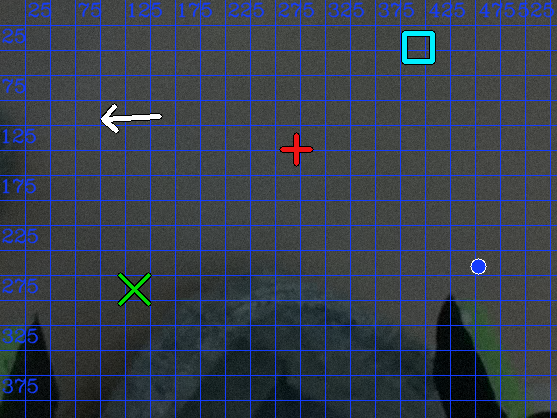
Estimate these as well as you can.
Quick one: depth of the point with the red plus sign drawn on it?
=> 25.7 cm
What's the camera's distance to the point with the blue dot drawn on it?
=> 27.0 cm
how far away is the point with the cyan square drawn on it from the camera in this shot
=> 26.9 cm
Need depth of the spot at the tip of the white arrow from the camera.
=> 24.2 cm
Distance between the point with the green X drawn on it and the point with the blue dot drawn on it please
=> 13.1 cm
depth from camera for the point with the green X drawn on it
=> 24.2 cm
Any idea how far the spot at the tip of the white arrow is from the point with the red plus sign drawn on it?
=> 7.0 cm
